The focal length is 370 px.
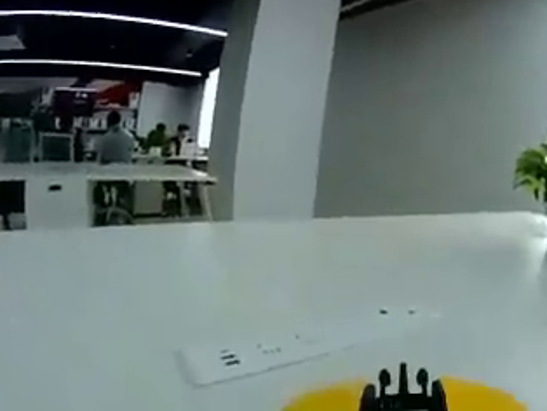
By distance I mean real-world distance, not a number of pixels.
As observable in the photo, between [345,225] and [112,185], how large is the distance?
331.1 cm

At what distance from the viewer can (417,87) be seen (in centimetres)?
278.8

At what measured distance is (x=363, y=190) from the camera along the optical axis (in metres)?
3.353

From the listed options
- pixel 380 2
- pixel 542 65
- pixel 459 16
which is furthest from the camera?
pixel 380 2

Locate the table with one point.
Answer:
[46,349]

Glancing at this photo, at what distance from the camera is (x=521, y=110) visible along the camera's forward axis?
1.975 m

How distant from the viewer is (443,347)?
0.323 metres

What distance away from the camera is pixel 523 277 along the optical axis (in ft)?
1.723

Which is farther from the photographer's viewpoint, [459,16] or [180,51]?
[180,51]

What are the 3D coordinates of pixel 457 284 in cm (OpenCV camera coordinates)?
(27.6, 12.4, 50.3)

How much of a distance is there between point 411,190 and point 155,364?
283.5 centimetres

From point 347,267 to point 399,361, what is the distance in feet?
0.941

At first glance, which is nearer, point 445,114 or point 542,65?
point 542,65

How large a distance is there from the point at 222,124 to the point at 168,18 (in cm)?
272.9

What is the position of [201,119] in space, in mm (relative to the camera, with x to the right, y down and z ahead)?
(-1107, -1225, 5259)

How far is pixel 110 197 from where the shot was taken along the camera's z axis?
363.8cm

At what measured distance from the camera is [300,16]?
2.711 metres

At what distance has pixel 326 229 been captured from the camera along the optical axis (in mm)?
870
